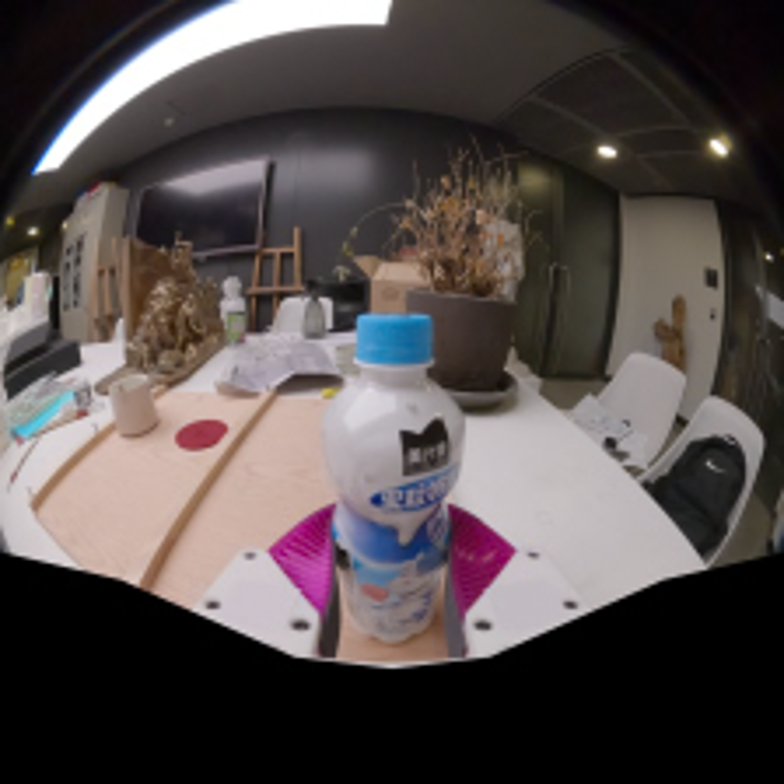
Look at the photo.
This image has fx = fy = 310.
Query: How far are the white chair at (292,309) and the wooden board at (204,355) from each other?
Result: 46.4 inches
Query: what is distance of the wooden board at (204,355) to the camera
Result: Estimated at 29.0 inches.
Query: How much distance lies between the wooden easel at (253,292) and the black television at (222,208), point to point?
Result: Estimated: 34.5 inches.
